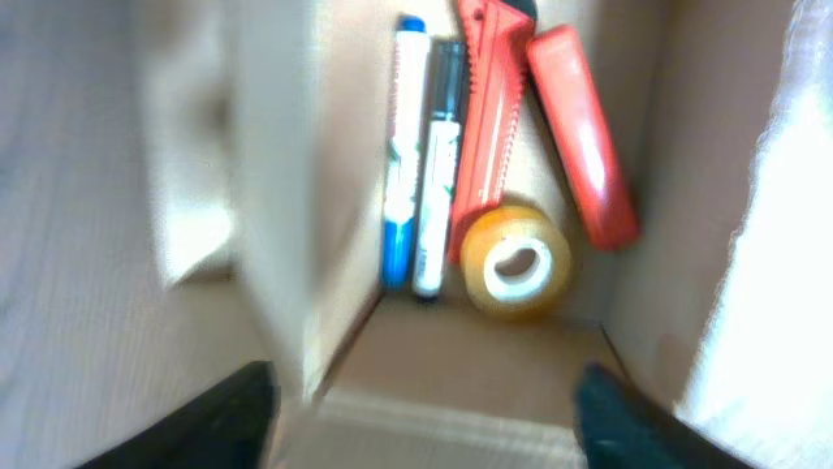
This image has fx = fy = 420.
Give me the depth of the blue-capped marker at (411,38). Reply in plain English.
The camera depth at the blue-capped marker at (411,38) is 0.205 m.
How should I move — left/right, up/down — so the gripper aims at the red cutter at (499,24)? Reply in plain English.
Aligning the claw with the red cutter at (499,24) in the gripper's own frame takes 0.037 m right and 0.074 m up.
To line the tool tip up with the blue-capped marker at (411,38), do you move up or down in the image? Reply in plain English.
As shown by the wrist cam, the gripper reaches the blue-capped marker at (411,38) in aim by moving up.
Find the left/right offset of the blue-capped marker at (411,38) relative to the tips of the gripper. Reply in plain English.
The side-to-side move that centers the gripper on the blue-capped marker at (411,38) is 0.004 m left.
How far is the red cutter at (499,24) from where the picture was taken? Reply in plain English.
The red cutter at (499,24) appears at a camera distance of 0.199 m.
